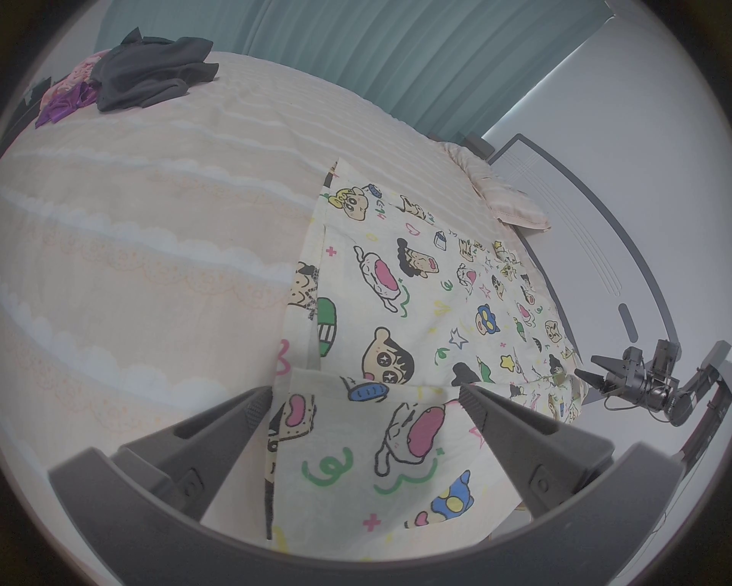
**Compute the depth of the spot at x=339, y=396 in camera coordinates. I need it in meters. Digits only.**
0.089

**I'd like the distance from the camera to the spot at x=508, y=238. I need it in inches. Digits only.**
25.3

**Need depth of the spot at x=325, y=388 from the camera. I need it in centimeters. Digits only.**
9.0

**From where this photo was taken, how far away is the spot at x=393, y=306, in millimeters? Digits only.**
152

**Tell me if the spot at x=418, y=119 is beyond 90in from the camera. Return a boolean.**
False

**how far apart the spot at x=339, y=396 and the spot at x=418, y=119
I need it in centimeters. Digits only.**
167.3

